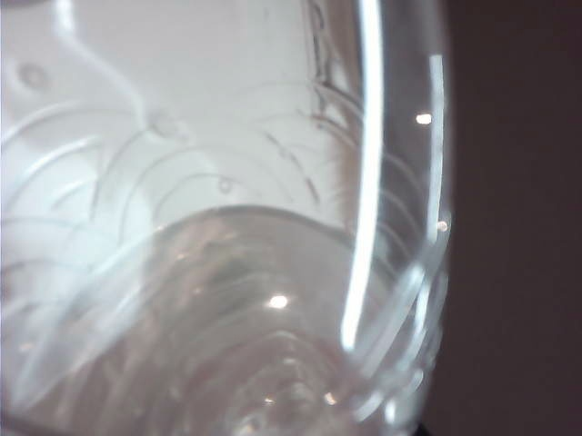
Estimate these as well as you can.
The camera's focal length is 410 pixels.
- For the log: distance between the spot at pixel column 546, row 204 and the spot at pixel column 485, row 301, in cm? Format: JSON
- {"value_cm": 11.9}
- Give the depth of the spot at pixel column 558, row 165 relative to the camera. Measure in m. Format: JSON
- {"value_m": 0.406}
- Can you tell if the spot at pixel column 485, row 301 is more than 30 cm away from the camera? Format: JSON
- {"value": true}
